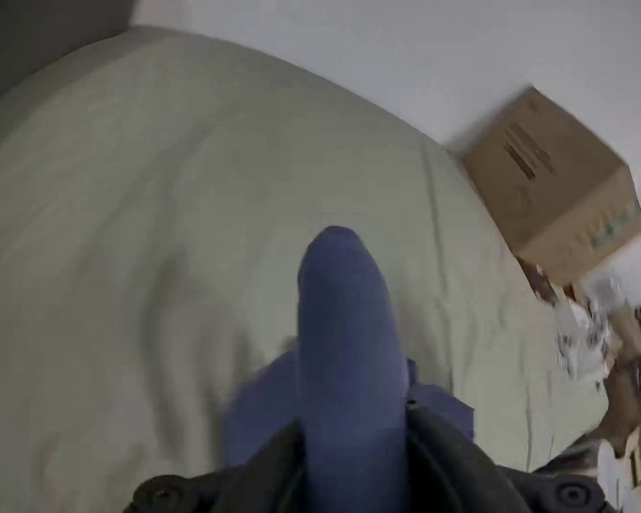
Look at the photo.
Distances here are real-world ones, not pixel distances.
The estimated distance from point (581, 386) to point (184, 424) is 95.3 cm.
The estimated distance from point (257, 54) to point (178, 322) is 93.9 cm.
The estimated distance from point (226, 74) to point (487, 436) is 91.2 cm.
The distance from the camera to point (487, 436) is 27.9 cm.
